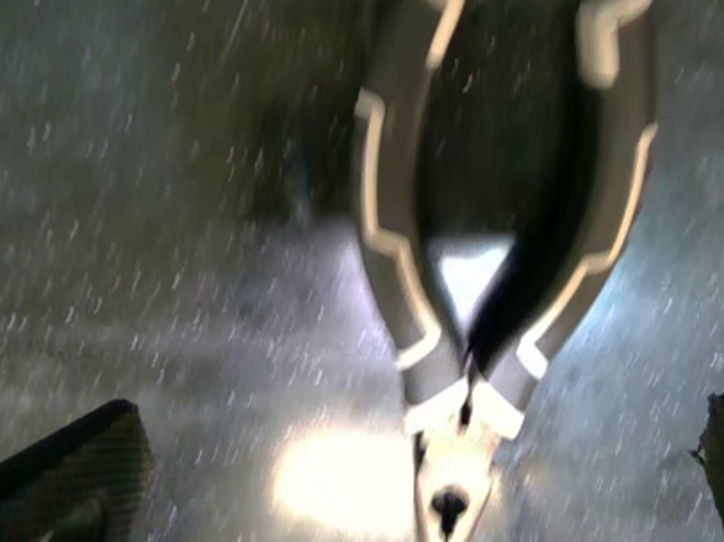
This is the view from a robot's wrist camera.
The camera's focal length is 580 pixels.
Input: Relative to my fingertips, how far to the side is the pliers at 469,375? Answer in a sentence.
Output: To line the gripper up with the pliers at 469,375, it needs to move 1.1 cm to the right.
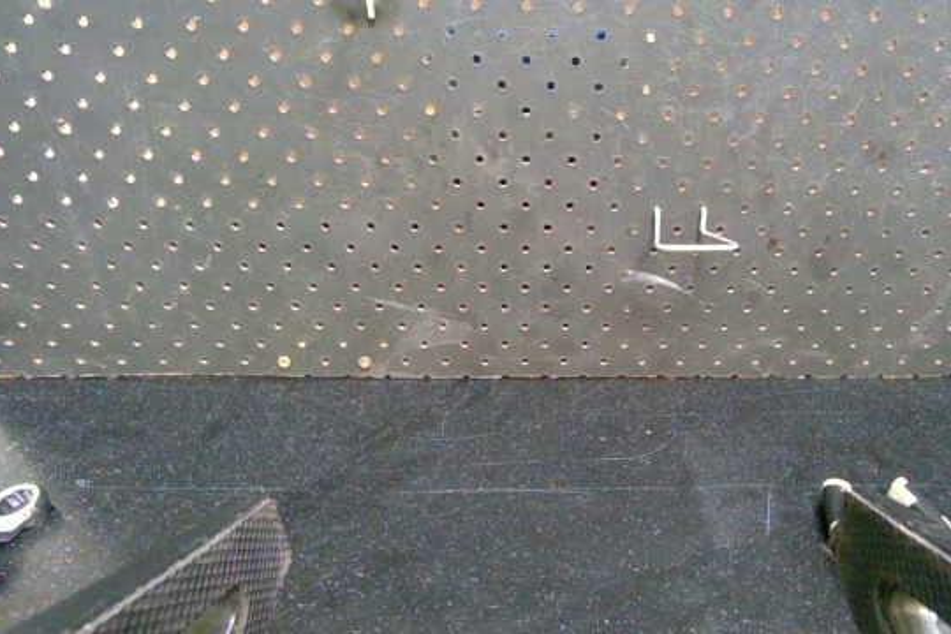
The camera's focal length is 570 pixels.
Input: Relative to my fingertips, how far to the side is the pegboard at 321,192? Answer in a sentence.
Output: To line the gripper up with the pegboard at 321,192, it needs to move 14.3 cm to the left.
